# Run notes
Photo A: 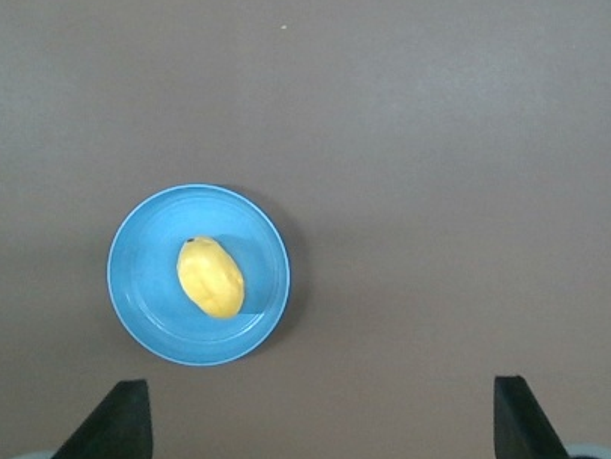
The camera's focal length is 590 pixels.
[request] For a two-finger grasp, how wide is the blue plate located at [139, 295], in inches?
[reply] 7.7
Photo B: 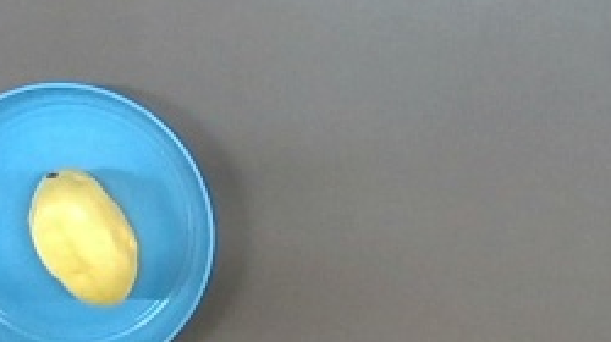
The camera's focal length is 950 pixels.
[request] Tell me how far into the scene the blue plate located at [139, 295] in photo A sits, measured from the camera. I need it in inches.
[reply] 25.2
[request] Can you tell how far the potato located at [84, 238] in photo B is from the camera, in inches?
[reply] 22.5
